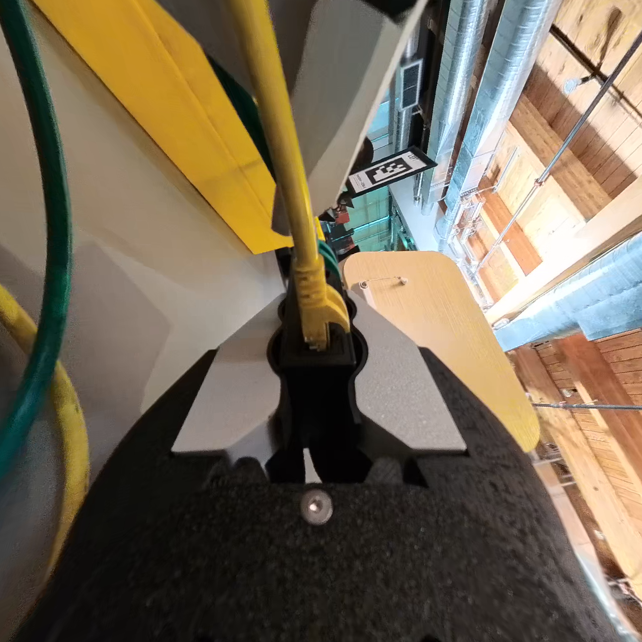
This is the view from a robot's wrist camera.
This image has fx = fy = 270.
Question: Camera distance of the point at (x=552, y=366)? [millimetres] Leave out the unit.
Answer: 4327

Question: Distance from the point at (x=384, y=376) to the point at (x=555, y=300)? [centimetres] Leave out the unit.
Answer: 335.9

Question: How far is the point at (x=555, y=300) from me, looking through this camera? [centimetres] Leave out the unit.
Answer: 258.4

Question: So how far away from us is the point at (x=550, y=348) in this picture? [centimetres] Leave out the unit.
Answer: 425.6

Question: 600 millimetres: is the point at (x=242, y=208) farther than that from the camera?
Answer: Nope

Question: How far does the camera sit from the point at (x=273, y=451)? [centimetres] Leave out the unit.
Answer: 7.5

